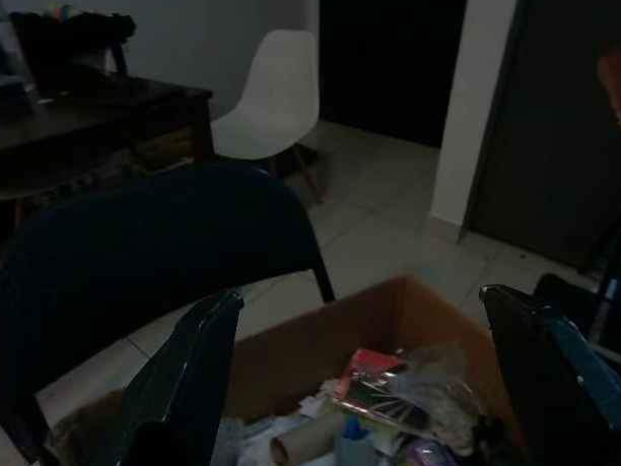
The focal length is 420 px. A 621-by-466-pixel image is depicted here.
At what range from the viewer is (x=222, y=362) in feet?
0.302

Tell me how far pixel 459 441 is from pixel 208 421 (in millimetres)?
471

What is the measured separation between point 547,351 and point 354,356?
54.6 centimetres

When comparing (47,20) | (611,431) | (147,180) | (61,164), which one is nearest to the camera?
(611,431)

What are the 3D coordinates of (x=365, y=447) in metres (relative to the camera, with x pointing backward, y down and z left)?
(-0.484, 0.251, -0.065)

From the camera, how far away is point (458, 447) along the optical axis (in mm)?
462

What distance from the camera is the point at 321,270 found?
2.113ft

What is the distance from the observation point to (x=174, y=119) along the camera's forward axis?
941mm

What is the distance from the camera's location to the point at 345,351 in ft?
1.982

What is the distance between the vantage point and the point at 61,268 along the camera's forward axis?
46.7 centimetres

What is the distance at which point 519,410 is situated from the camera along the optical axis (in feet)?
0.291

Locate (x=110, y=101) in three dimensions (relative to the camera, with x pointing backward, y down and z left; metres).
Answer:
(-0.928, -0.292, 0.442)

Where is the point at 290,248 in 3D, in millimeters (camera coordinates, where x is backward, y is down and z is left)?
(-616, 22, 29)

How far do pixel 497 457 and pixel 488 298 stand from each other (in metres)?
0.460

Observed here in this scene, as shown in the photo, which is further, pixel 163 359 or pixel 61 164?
pixel 61 164

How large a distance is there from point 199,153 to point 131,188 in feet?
1.781

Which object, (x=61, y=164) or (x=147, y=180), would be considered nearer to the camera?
(x=147, y=180)

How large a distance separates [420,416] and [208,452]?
0.485m

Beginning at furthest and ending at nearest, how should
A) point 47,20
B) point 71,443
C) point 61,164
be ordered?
point 47,20 → point 61,164 → point 71,443

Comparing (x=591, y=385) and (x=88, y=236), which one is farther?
(x=88, y=236)

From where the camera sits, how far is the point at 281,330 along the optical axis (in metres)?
0.527

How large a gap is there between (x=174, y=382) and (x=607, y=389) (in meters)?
0.071

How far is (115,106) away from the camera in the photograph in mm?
898
